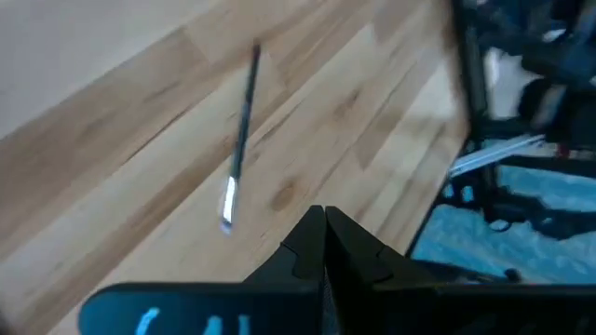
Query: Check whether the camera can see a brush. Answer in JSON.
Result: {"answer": true}
